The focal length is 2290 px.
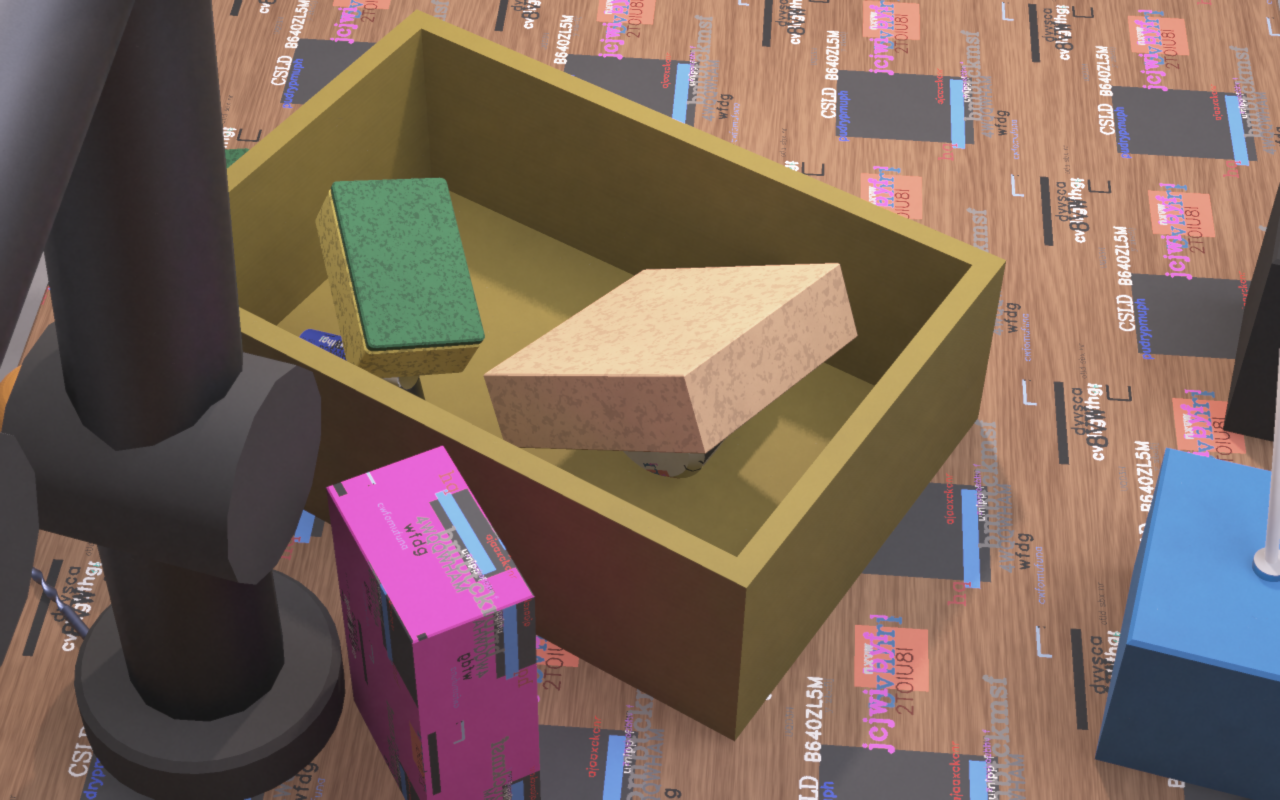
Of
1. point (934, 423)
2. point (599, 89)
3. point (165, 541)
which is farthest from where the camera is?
point (599, 89)

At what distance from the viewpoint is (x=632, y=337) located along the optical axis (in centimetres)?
113.7

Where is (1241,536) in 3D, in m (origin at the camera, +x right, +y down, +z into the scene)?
(0.286, 0.065, 1.092)

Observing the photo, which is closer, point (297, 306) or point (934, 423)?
point (934, 423)

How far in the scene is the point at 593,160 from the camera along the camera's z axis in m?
1.301

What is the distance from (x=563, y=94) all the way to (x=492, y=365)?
157mm

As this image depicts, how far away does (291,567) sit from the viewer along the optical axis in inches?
47.01

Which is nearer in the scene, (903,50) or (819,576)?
(819,576)

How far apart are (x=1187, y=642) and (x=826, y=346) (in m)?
0.233

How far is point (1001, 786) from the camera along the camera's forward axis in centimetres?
110.7

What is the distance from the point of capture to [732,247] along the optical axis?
4.201 ft

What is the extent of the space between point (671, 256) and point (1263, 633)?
420 millimetres

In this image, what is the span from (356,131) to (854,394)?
1.044ft

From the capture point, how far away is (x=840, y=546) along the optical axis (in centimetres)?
114.1

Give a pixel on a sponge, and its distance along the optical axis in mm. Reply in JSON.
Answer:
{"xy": [399, 277], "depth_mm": 1189}

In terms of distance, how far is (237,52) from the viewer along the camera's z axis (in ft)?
4.880

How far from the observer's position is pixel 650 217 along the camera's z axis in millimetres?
1304

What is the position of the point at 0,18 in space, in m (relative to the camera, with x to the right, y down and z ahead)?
(-0.201, -0.120, 0.720)
